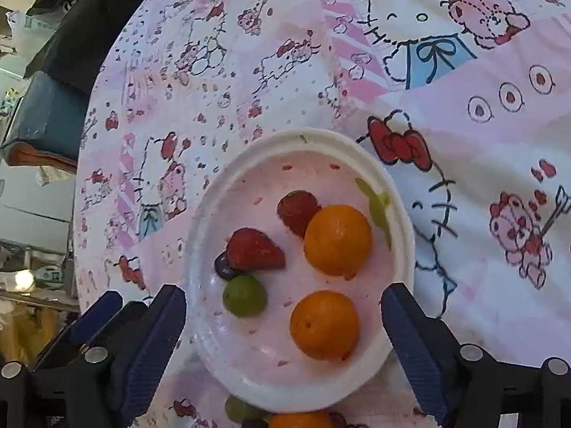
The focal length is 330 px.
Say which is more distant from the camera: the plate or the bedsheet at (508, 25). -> The plate.
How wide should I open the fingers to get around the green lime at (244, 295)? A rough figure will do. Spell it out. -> Three centimetres.
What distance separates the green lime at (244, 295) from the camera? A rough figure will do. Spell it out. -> Twenty-three centimetres.
